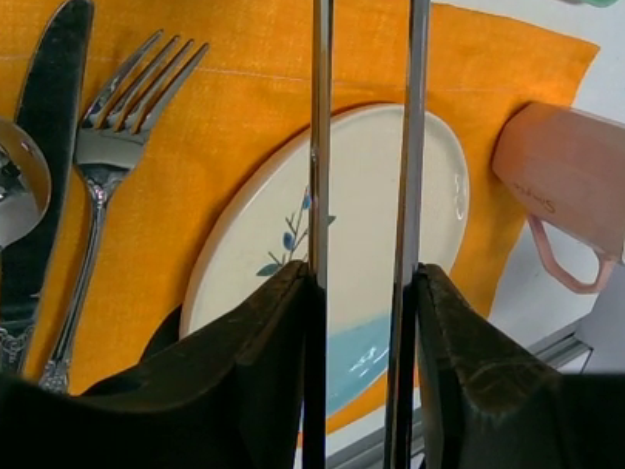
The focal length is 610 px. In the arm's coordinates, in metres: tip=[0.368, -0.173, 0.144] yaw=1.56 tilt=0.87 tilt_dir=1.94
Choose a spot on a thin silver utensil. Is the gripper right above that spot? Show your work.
Thin silver utensil: at (116, 125)
Spot straight below the gripper: (127, 129)
Offset right in the image: about -0.003 m
Offset up in the image: about 0.003 m
Image right, in the arm's axes = (cos(yaw), sin(yaw)) = (cos(1.56), sin(1.56)) = (0.011, 1.000)
Image up, in the arm's axes = (-sin(yaw), cos(yaw)) = (-1.000, 0.011)
Move = offset right * image right + offset up * image up = -0.003 * (0.011, 1.000) + 0.003 * (-1.000, 0.011) = (-0.003, -0.003) m
New position = tip + move = (0.368, -0.173) + (-0.003, -0.003) = (0.365, -0.176) m
Length of the move = sqrt((-0.003)^2 + (-0.003)^2) = 0.004 m
Lined up (within 0.02 m)? 0.004 < 0.02, so yes
